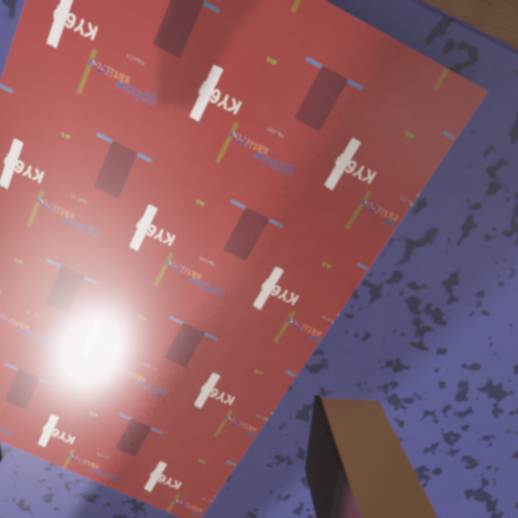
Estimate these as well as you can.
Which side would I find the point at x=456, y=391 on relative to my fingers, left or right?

right

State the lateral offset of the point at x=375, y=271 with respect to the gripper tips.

right by 8.0 centimetres

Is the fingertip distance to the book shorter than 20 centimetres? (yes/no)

yes

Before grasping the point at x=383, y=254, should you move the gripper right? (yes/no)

yes

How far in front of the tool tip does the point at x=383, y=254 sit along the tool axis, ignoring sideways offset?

about 10.7 centimetres

